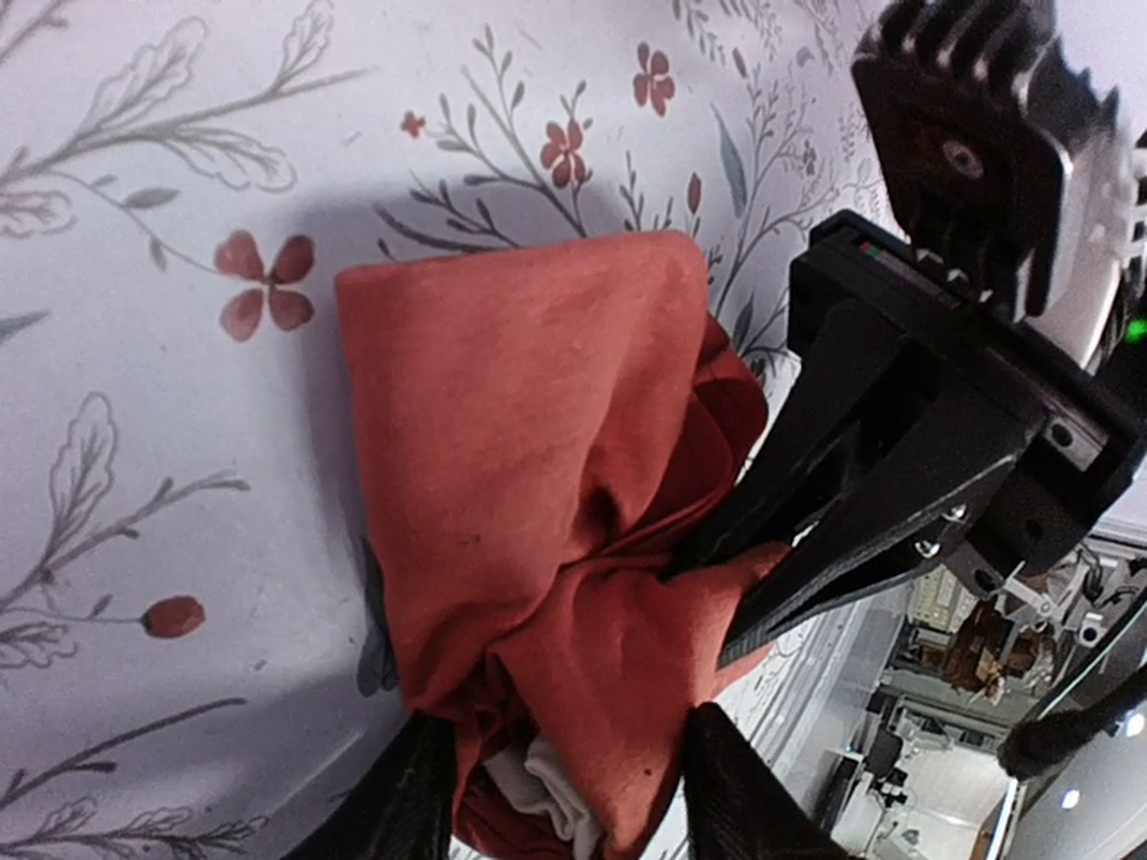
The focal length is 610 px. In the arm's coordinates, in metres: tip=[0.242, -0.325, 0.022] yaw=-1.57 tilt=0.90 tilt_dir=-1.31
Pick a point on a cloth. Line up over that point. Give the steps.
Cloth: pixel (560, 411)
Spot straight below the gripper: (570, 730)
Gap right in the picture ≈ 0.004 m
Gap up in the picture ≈ 0.053 m
Picture right, in the arm's axes = (cos(yaw), sin(yaw)) = (cos(-1.57), sin(-1.57)) = (0.001, -1.000)
Picture up, in the arm's axes = (-sin(yaw), cos(yaw)) = (1.000, 0.001)
Move = gap right × picture right + gap up × picture up = 0.004 × (0.001, -1.000) + 0.053 × (1.000, 0.001) = (0.053, -0.004) m
Target = tip + move = (0.242, -0.325) + (0.053, -0.004) = (0.295, -0.329) m
Distance to move = √(0.053² + (-0.004)²) = 0.053 m
Lined up before the move (within 0.02 m)? 0.053 ≥ 0.02, so no
